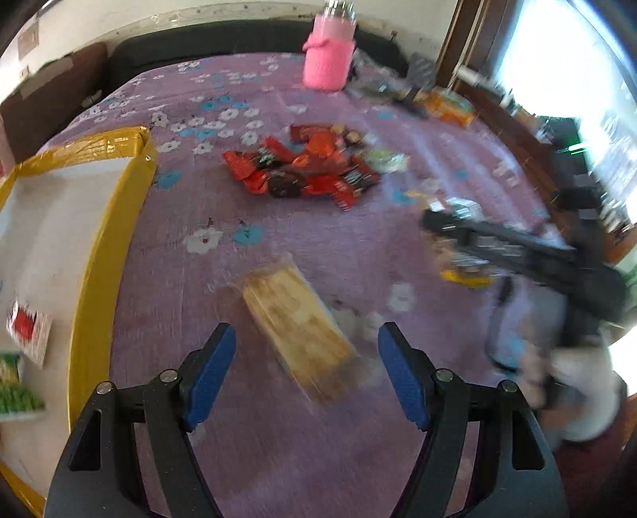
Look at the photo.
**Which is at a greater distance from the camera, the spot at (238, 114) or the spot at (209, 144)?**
the spot at (238, 114)

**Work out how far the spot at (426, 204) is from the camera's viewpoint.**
22.2 cm

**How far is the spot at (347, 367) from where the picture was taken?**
12.7 cm

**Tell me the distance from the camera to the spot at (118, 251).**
12.4 cm

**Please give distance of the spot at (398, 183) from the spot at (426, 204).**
3.6 cm

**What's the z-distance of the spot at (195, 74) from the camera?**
37.1 cm

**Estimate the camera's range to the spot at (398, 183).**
23.2 cm

